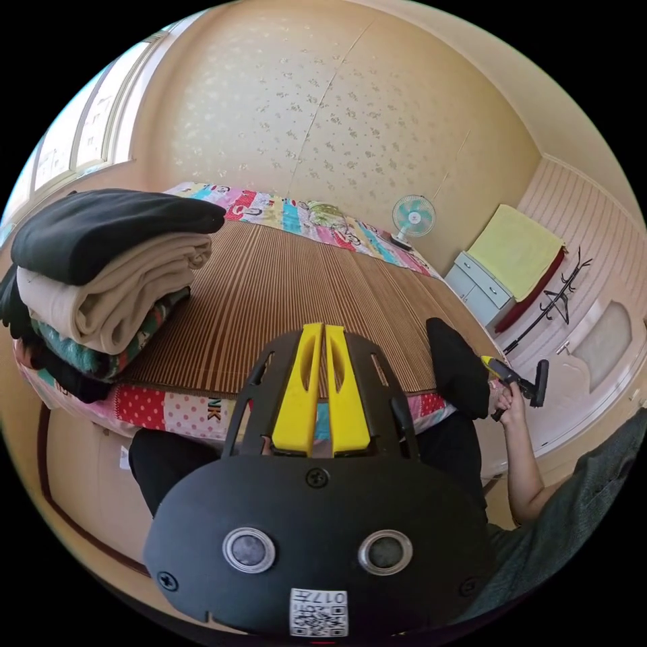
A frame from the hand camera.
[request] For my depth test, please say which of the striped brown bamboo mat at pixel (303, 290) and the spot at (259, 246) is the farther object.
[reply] The spot at (259, 246).
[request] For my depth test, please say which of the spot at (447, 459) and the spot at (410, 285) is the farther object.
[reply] The spot at (410, 285).
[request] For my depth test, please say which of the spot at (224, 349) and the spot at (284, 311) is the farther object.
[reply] The spot at (284, 311).
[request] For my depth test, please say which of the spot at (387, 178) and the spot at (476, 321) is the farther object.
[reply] The spot at (387, 178).
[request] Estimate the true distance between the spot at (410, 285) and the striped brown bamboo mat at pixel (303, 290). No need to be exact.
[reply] Looks like 702 millimetres.
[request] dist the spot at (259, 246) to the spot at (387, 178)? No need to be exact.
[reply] Around 1523 millimetres, point to point.
